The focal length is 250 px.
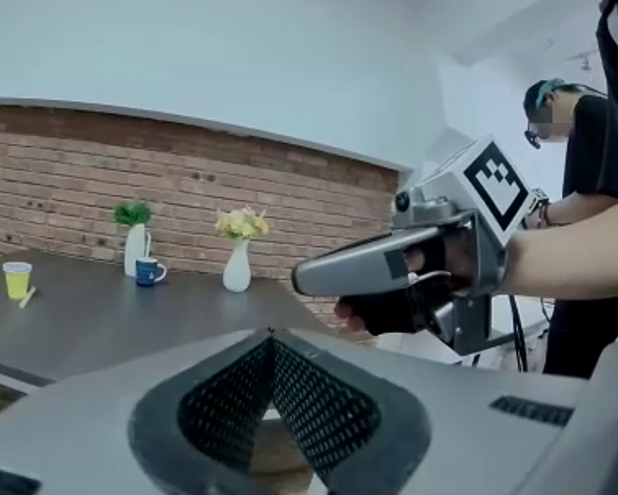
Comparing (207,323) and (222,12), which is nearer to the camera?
(207,323)

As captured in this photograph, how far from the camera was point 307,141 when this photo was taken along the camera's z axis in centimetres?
109.5

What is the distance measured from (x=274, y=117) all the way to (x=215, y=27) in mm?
545

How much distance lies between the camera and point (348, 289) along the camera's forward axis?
0.551 feet

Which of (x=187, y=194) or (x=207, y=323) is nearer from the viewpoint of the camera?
(x=207, y=323)

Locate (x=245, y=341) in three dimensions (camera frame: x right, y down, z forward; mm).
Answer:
(-26, 41, 102)

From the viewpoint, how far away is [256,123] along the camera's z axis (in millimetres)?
977

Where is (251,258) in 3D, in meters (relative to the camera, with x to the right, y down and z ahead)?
(-0.277, 0.055, 1.185)

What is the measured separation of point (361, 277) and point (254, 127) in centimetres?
101.2

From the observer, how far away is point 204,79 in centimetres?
85.5

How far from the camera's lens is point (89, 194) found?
839mm

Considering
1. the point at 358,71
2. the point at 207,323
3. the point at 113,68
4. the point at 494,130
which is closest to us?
the point at 207,323

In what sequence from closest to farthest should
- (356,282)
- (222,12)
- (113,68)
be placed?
1. (356,282)
2. (113,68)
3. (222,12)

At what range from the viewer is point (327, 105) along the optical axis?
109.6 cm

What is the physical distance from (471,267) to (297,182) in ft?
3.748

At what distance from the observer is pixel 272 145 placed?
1157 mm

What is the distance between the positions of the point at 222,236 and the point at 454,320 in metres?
1.076

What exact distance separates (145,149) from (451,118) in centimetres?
157.8

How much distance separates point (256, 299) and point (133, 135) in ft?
3.031

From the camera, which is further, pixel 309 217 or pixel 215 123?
pixel 309 217

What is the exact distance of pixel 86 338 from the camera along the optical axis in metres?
0.375

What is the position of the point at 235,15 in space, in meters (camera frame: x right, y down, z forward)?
(-0.325, -1.118, 0.850)

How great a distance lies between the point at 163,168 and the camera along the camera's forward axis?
0.964 meters
